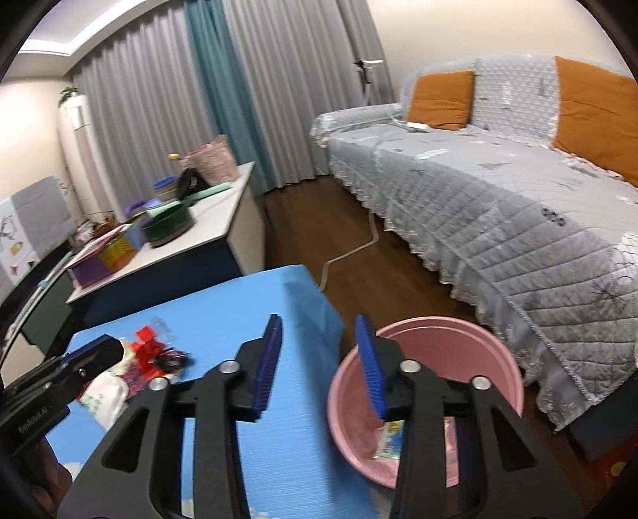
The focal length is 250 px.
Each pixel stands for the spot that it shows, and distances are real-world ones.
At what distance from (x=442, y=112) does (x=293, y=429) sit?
143.5cm

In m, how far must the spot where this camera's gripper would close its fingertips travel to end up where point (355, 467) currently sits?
0.190

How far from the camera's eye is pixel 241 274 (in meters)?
0.499

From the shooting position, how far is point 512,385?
0.207 metres

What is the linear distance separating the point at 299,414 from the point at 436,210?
1.942ft

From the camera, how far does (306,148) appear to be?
208.9 cm

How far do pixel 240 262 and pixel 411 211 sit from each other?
0.553 meters

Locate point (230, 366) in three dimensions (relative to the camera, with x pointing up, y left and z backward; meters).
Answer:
(-0.036, 0.031, -0.076)

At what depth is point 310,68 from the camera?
67.06 inches

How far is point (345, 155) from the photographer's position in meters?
1.275

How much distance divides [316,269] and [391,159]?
52.6cm

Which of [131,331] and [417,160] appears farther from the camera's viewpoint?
[417,160]

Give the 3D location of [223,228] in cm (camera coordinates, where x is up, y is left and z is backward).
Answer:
(6.9, 19.5, -47.5)

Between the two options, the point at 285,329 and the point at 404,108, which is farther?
the point at 404,108

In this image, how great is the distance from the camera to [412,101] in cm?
123.9

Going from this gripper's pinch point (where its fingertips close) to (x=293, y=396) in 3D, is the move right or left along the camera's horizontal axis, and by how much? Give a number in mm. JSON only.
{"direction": "left", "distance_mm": 30}

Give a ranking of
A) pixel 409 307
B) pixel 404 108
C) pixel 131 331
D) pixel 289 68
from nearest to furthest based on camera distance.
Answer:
pixel 131 331 → pixel 409 307 → pixel 404 108 → pixel 289 68

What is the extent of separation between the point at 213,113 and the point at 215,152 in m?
1.325

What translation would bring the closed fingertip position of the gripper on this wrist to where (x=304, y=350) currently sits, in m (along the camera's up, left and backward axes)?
(-0.085, 0.021, -0.193)

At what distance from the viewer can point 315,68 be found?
1.711 m

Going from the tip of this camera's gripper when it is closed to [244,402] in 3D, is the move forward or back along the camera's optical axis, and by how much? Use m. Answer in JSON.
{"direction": "back", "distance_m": 0.064}

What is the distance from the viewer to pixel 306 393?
256mm

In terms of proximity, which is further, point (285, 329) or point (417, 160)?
point (417, 160)

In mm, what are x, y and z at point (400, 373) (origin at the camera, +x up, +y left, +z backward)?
(-38, -28, -74)

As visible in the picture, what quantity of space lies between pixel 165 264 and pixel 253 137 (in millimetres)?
1872

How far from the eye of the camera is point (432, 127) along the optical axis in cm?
107.5

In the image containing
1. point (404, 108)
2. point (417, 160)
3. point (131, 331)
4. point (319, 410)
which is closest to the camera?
point (319, 410)
